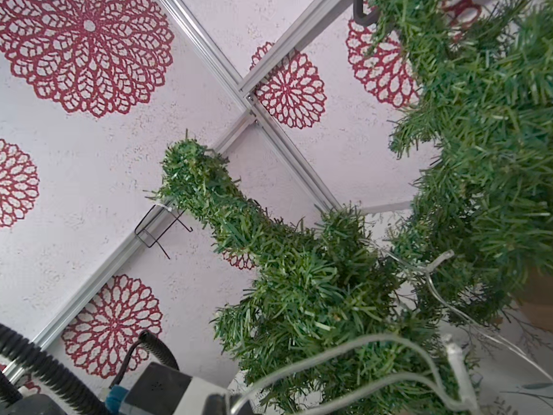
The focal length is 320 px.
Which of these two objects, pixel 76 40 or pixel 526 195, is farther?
pixel 76 40

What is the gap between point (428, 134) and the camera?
346 millimetres

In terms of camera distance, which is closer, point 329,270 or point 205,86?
point 329,270

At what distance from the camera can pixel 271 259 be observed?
24.8 centimetres

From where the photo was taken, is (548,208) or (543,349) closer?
(548,208)

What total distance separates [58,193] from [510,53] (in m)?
0.720

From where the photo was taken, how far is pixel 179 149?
22.2 centimetres

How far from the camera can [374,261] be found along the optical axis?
0.864 ft

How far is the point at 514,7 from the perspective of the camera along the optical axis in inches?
13.22

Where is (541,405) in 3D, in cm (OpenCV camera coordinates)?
(26.2, 18.8, 35.5)

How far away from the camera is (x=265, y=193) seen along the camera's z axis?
2.893ft

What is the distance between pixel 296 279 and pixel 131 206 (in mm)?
577

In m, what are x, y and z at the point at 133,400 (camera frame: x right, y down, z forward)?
(-0.068, 0.086, 0.138)

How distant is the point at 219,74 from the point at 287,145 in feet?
0.812

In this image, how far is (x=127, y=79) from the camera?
2.350 feet

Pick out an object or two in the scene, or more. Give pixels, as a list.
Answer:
- string light [461,374]

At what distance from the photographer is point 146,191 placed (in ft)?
2.338

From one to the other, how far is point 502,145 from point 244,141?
654 millimetres
